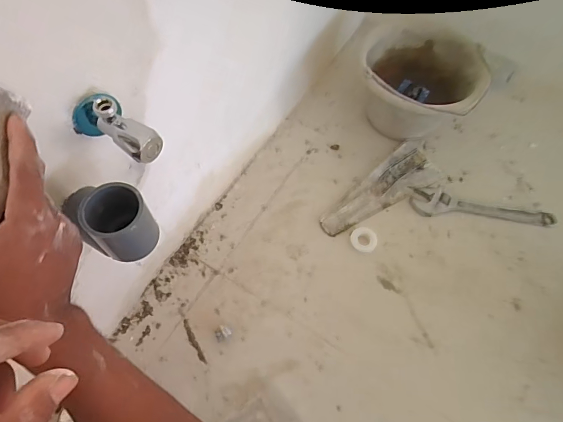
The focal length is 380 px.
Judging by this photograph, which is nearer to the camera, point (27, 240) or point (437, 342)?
point (27, 240)

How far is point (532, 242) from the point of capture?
0.74 meters

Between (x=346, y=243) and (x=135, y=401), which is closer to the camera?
(x=135, y=401)

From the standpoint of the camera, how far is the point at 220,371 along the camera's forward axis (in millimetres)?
626

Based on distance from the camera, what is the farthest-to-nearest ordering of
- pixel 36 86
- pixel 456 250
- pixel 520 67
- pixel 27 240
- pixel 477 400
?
pixel 520 67 > pixel 456 250 > pixel 477 400 > pixel 36 86 > pixel 27 240

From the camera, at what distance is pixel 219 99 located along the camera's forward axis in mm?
590

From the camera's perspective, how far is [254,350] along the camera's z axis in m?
0.64

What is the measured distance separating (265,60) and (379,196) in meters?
0.35

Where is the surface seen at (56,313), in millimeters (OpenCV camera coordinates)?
(-170, 78, 286)

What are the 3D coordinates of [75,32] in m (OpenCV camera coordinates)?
(-0.180, -0.156, 0.330)

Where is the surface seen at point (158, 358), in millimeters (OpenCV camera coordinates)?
(-206, 247, 633)

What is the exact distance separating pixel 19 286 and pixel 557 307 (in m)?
0.80

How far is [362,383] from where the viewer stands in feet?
2.10

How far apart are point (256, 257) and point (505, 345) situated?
0.47 meters

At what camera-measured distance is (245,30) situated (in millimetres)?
543

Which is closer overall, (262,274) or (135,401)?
(135,401)

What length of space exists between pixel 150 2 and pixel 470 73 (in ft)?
2.10

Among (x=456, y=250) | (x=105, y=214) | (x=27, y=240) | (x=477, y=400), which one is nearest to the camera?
(x=27, y=240)

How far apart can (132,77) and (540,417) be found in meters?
0.79

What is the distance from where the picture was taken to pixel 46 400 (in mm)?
195

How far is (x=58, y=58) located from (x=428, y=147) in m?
0.75

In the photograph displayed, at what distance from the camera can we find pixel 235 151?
0.73 meters

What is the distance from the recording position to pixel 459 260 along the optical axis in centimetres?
71.6
